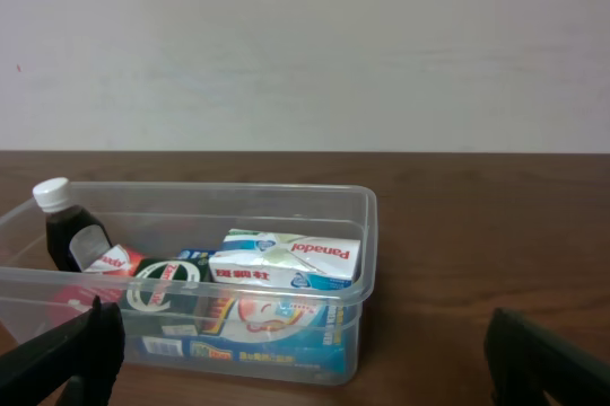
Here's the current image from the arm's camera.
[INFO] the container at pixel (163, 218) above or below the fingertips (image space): above
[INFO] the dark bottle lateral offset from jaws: 21.1 cm left
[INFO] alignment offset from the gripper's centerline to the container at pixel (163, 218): 14.0 cm left; 9.3 cm down
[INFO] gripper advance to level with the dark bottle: 21.8 cm
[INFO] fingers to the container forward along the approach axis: 24.8 cm
